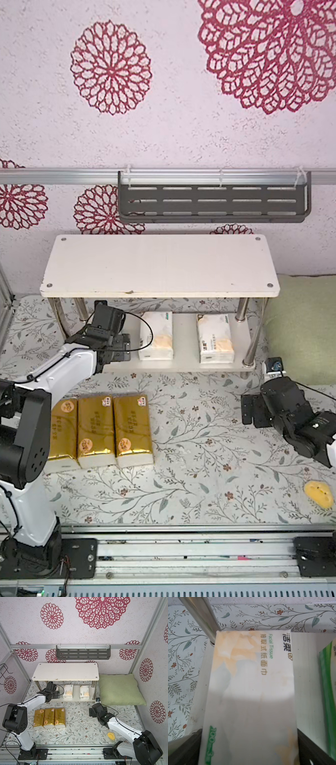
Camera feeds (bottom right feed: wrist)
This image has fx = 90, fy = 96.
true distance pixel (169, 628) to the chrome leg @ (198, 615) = 9.5 inches
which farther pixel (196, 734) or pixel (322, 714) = pixel (322, 714)
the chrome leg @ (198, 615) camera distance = 4.6 inches
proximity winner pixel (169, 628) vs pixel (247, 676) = pixel (247, 676)
